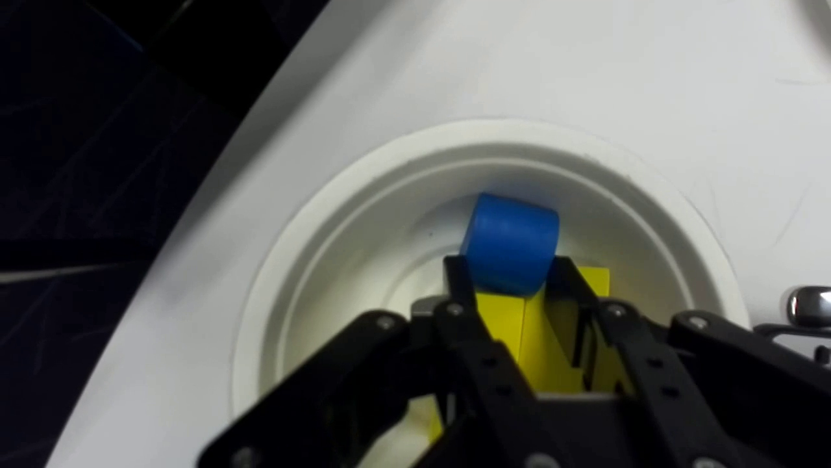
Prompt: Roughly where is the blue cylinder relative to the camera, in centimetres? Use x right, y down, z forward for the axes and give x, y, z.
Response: (3.1, 0.3, 16.3)

